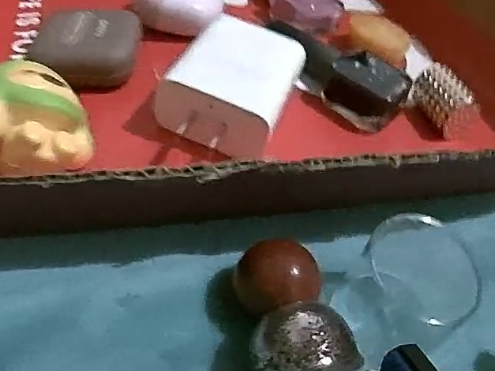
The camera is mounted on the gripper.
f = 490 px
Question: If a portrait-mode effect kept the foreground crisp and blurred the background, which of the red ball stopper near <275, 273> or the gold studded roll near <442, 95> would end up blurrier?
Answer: the gold studded roll

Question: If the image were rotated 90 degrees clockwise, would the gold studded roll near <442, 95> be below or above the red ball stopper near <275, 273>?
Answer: below

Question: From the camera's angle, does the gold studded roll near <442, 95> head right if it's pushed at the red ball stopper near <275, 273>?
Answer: no

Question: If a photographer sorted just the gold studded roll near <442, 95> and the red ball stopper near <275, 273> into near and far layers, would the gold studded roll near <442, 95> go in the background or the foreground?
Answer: the background

